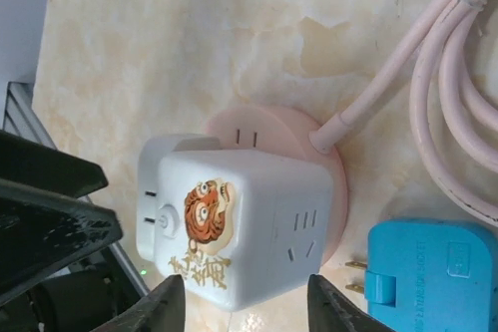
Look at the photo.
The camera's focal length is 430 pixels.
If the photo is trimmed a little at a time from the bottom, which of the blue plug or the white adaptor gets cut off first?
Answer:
The blue plug.
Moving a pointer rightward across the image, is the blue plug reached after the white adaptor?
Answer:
Yes.
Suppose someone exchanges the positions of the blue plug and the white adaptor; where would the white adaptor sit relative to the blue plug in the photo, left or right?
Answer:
Right.
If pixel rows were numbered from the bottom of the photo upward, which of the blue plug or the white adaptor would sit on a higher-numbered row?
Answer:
The white adaptor.
